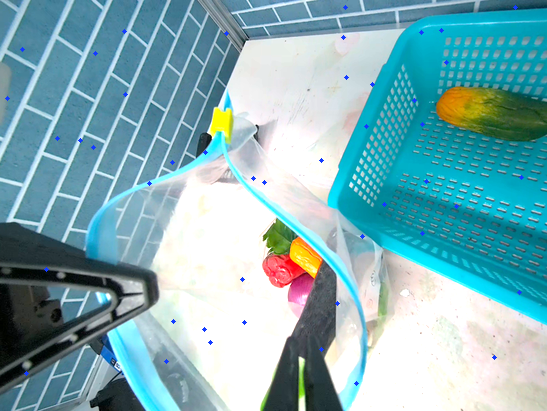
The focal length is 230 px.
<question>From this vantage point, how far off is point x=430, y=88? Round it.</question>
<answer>33 cm.</answer>
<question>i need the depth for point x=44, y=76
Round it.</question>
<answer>About 46 cm from the camera.</answer>
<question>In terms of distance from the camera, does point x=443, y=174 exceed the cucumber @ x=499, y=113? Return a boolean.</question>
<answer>true</answer>
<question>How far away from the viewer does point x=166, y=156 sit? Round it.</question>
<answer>The camera is 65 cm from point x=166, y=156.</answer>
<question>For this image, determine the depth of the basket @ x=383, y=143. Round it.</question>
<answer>That's 31 cm.</answer>
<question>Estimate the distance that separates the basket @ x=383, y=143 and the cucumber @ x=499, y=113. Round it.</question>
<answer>The distance is about 13 cm.</answer>
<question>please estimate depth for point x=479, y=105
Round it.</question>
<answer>It's about 27 cm away.</answer>
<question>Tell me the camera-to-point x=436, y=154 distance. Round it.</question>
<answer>32 cm, roughly.</answer>
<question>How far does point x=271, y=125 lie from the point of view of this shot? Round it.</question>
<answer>Close to 53 cm.</answer>
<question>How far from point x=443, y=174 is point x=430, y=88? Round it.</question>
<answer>Estimated: 12 cm.</answer>
